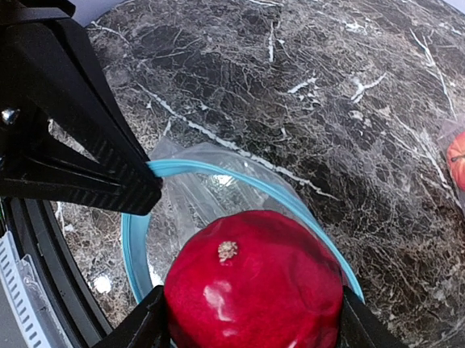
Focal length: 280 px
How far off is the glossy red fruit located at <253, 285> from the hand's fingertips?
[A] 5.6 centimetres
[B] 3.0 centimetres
[B]
